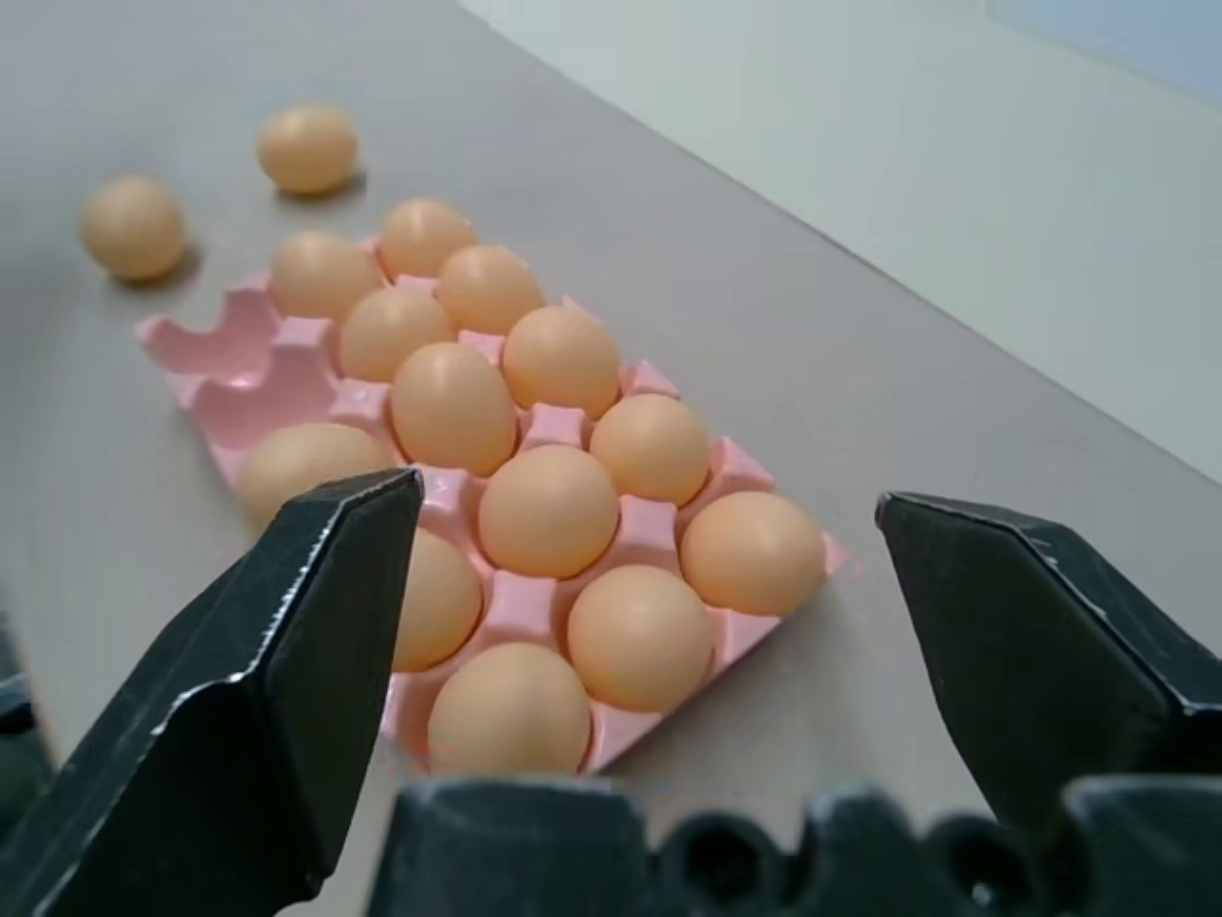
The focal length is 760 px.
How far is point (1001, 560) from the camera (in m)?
0.075
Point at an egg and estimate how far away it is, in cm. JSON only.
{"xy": [510, 715], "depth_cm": 17.6}
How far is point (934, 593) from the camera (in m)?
0.089
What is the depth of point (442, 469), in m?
0.233
